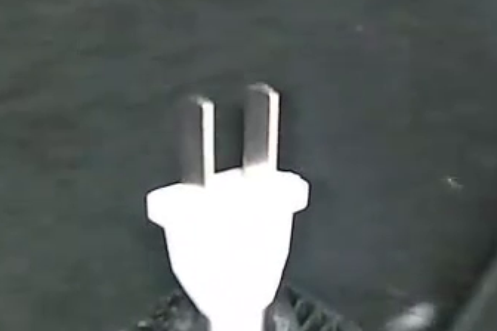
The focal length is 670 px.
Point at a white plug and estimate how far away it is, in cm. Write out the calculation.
Position in the image: (228, 228)
Opposite edges: (170, 267), (293, 224)
Size in the image = √((293 - 170)² + (267 - 224)²) = 130 px
Actual size ≈ 2.1 cm
Depth = focal length · actual size / size in the image = 670 · 2.1 / 130 = 10.8 cm
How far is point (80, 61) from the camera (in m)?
0.101
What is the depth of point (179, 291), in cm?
11.6
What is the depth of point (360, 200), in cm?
12.2
